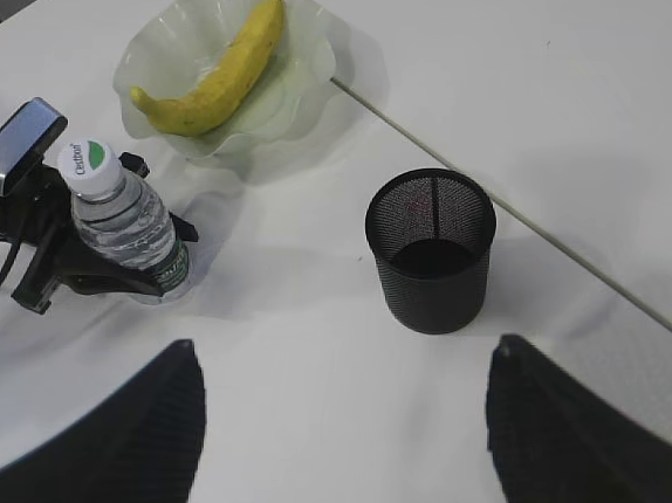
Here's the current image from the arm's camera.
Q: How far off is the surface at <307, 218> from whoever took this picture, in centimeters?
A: 51.2
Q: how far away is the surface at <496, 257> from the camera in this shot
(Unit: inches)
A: 18.1
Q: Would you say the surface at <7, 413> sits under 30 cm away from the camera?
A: No.
